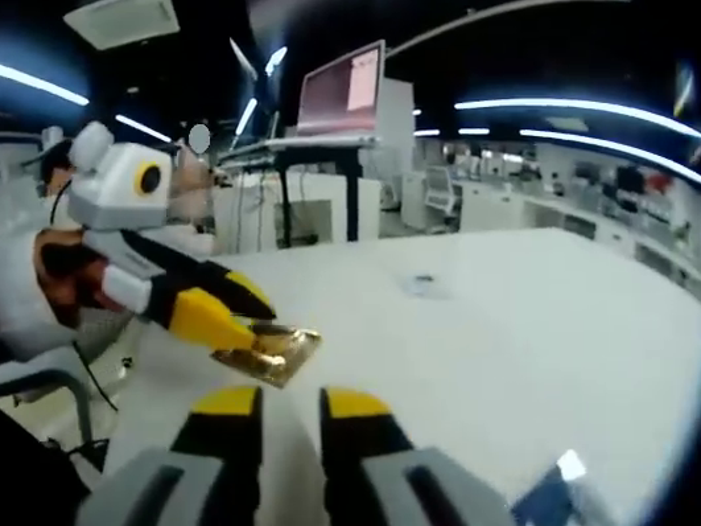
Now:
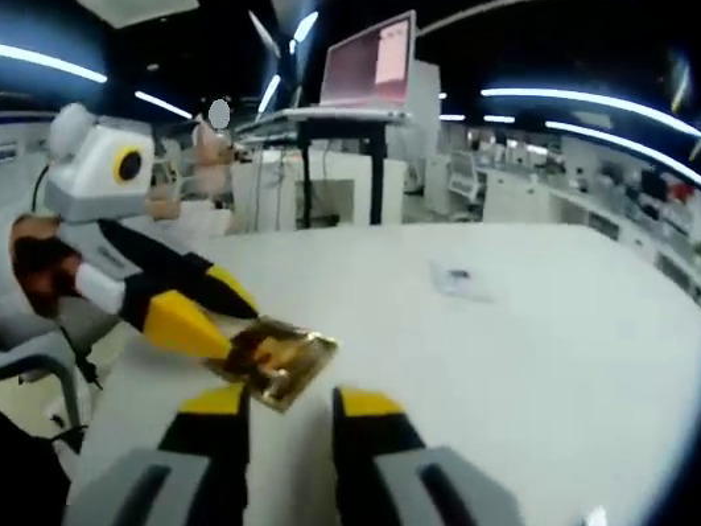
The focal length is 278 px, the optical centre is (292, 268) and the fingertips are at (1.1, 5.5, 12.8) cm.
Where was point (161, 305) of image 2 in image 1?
[189, 299]
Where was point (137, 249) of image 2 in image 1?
[159, 255]
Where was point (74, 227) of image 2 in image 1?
[100, 234]
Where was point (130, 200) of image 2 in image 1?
[149, 212]
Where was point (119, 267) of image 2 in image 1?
[144, 268]
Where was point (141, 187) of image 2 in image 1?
[160, 200]
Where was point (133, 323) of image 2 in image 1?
[159, 320]
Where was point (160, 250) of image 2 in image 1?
[179, 257]
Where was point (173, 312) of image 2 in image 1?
[201, 305]
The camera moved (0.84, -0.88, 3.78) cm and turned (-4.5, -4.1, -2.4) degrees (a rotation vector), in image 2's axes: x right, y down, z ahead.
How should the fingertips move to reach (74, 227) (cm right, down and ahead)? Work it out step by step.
In image 1: (100, 234)
Lens distortion: too large to triangulate
Estimated depth ≈ 13.8 cm
Right of the camera ≈ -14.2 cm
Down from the camera ≈ -2.6 cm
From the fingertips = (right, down, depth) - fingertips = (-14.2, -2.6, 13.8) - (1.1, 5.5, 12.8) = (-15.3, -8.1, 1.0) cm
Between the fingers? no
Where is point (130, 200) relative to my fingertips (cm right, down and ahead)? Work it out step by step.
In image 1: (149, 212)
Lens distortion: too large to triangulate
Estimated depth ≈ 17.4 cm
Right of the camera ≈ -11.9 cm
Down from the camera ≈ -5.0 cm
From the fingertips = (right, down, depth) - fingertips = (-11.9, -5.0, 17.4) - (1.1, 5.5, 12.8) = (-13.0, -10.5, 4.6) cm
Between the fingers? no
